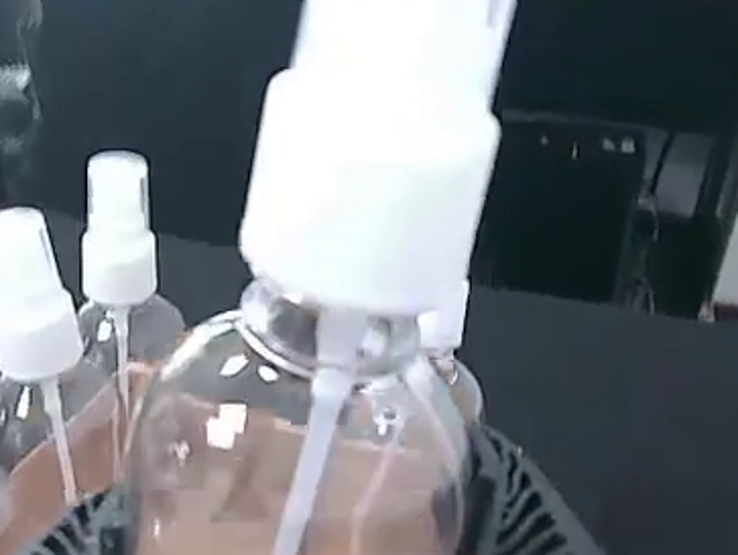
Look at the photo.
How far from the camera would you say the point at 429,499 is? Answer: 11 cm
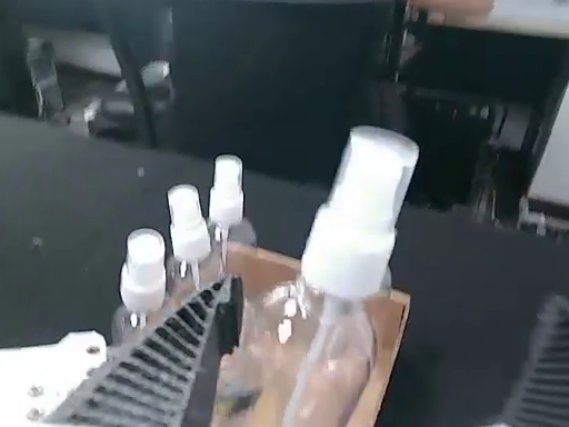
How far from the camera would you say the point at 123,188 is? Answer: 51 cm
